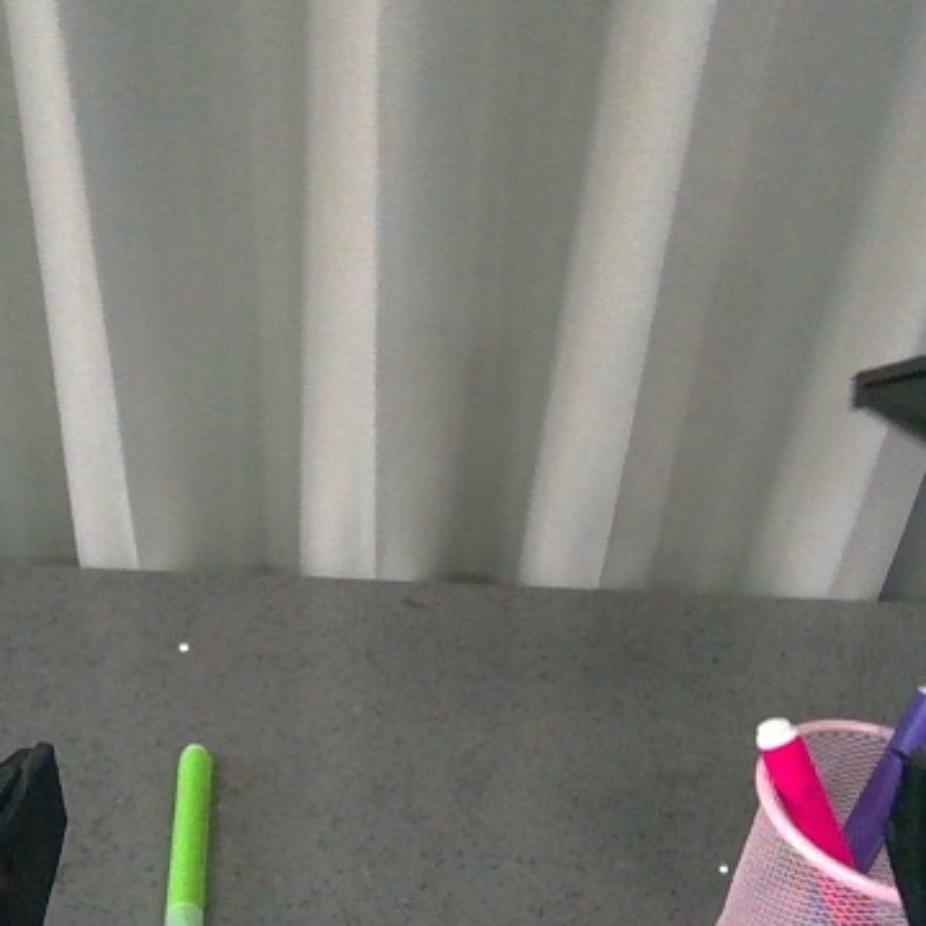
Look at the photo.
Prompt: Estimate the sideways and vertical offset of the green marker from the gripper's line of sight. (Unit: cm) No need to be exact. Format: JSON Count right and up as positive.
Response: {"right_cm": -9, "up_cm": -26}

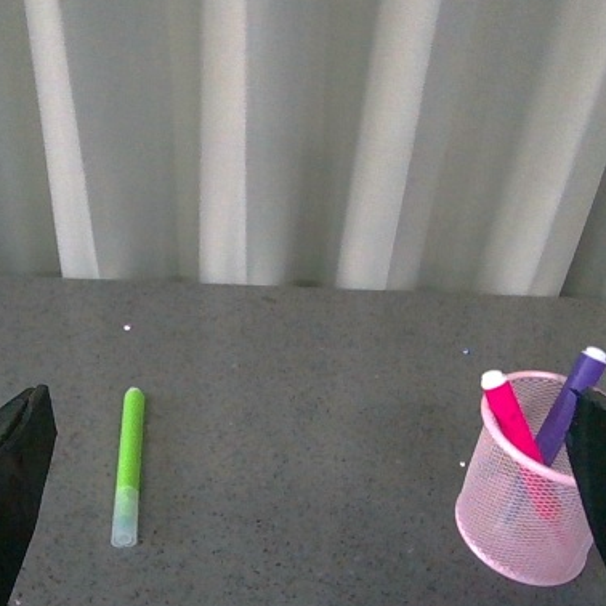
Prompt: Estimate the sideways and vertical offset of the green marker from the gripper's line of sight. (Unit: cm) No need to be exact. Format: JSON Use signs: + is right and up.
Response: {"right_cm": -9, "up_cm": -26}

